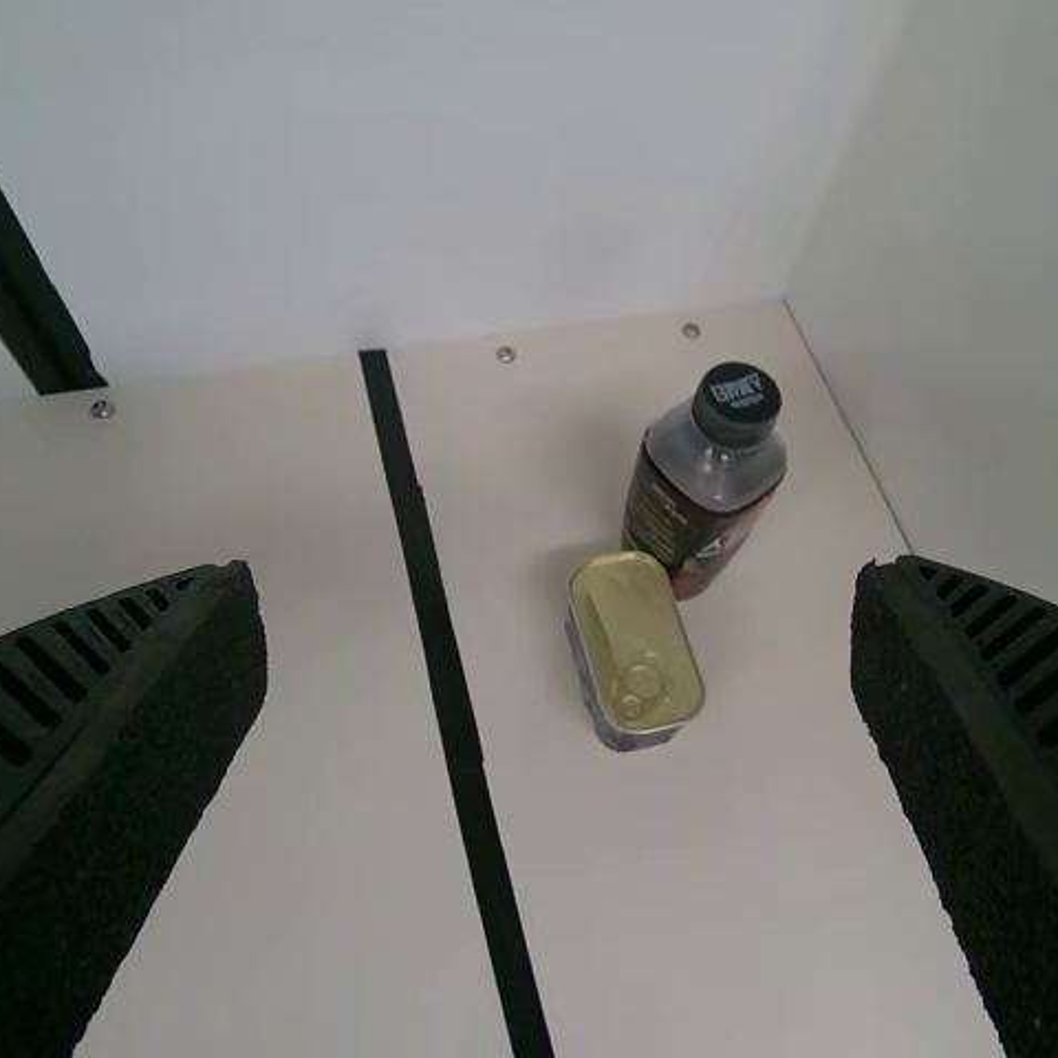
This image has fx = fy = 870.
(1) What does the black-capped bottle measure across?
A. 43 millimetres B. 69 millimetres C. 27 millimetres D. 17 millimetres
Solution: B
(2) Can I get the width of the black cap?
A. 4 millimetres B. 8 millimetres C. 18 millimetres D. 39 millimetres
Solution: D
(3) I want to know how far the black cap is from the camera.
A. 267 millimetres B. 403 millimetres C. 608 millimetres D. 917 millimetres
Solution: B
